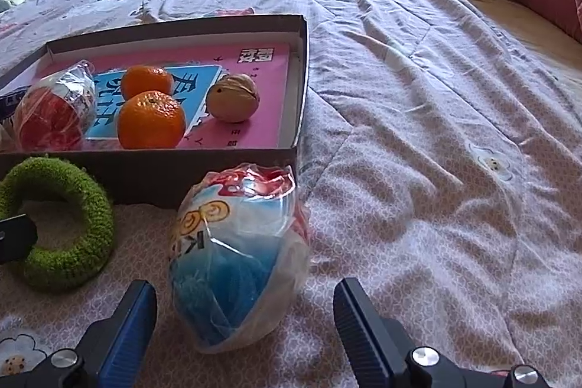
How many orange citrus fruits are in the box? There are two orange citrus fruits in the box.
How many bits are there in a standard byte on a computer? Eight bits
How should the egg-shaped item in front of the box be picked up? Grip it gently around its middle so the wrapper doesn't slip or tear.
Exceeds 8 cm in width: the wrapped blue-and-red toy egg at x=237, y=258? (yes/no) No
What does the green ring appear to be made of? Fuzzy yarn or wool
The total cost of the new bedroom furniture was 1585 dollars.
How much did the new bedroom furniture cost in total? The new bedroom furniture cost 1585 dollars in total.
